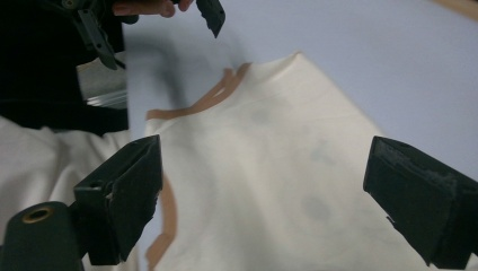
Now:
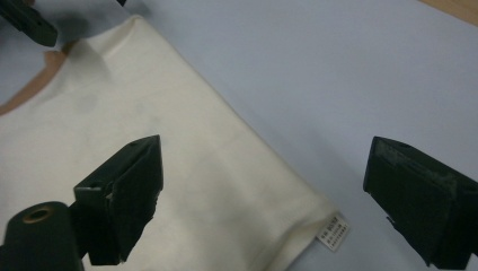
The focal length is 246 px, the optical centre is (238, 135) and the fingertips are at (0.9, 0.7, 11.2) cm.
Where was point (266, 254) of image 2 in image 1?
out of view
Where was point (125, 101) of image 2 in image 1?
[294, 120]
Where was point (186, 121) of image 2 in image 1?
[350, 148]
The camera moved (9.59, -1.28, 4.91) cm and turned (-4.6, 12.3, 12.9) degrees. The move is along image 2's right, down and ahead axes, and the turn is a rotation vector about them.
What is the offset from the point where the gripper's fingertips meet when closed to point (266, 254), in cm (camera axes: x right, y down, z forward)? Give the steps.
Same point in image 1: out of view, so can't triangulate
Depth ≈ 14.3 cm
Right of the camera = (x - centre x) * depth / focal length = (266 - 238) * 14.3 / 246 = 1.6 cm
Down from the camera = (y - centre y) * depth / focal length = (254 - 135) * 14.3 / 246 = 6.9 cm
Offset = (right, down, depth) - fingertips = (1.6, 6.9, 14.3) - (0.9, 0.7, 11.2) = (0.7, 6.2, 3.1) cm
Would the fingertips close on that exact spot? no
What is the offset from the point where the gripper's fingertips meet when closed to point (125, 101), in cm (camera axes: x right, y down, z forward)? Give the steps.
Same point in image 1: (294, 120)
Lens distortion: small
Corrected for the turn = (294, 120) rotated by (4.6, -12.3, -12.9) degrees = (234, 95)
Parallax in x = 234 - 125 = 109 px
Pixels from centre = 234 - 238 = -4 px
Depth = (focal length * move right - pixels from centre * move ahead) / parallax = (246 * 9.59 - (-4) * 4.91) / 109 = (2359.14 - (-19.64)) / 109 = 2378.78 / 109 = 21.8 cm
Right of the camera = (x - centre x) * depth / focal length = (125 - 238) * 21.8 / 246 = -10.0 cm
Down from the camera = (y - centre y) * depth / focal length = (101 - 135) * 21.8 / 246 = -3.0 cm
Offset = (right, down, depth) - fingertips = (-10.0, -3.0, 21.8) - (0.9, 0.7, 11.2) = (-10.9, -3.7, 10.6) cm
Would the fingertips close on that exact spot? no
